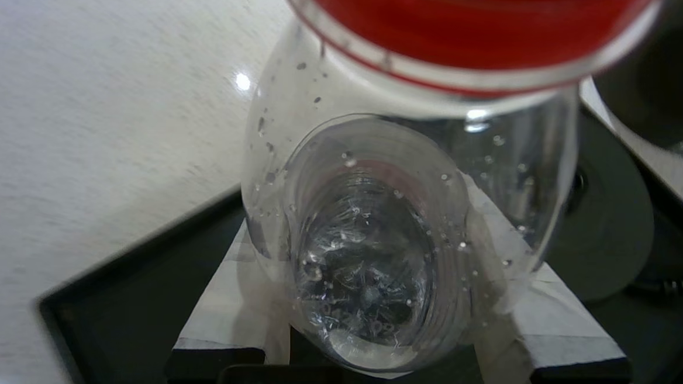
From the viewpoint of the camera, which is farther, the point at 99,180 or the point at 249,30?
the point at 249,30

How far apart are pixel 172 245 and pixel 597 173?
0.283 metres

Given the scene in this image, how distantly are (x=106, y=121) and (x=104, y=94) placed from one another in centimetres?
2.4

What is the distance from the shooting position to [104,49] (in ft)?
0.961

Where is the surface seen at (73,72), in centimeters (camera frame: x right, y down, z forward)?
(-19.9, -8.9, 28.1)

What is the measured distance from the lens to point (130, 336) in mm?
207

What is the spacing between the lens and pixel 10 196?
23.7cm

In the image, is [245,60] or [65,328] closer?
[65,328]

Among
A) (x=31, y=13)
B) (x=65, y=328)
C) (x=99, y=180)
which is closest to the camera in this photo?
(x=65, y=328)

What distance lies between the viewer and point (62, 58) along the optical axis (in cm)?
28.5

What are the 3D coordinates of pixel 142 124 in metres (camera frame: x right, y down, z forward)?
(-0.141, -0.048, 0.269)

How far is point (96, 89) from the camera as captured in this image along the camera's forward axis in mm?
277

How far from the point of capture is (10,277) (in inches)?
8.53

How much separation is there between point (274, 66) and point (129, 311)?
0.199 meters

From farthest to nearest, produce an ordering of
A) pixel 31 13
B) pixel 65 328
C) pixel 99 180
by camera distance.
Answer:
pixel 31 13, pixel 99 180, pixel 65 328

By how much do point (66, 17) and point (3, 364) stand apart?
25.6 cm

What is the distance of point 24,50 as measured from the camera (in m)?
0.284

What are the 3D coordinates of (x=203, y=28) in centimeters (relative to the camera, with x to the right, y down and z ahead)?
(-11.3, -13.4, 31.2)

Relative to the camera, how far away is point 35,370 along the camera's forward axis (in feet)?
0.652

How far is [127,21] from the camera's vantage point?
1.005 feet

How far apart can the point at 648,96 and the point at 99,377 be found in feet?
1.316

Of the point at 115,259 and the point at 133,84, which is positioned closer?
the point at 115,259

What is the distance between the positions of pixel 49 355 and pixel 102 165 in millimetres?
119
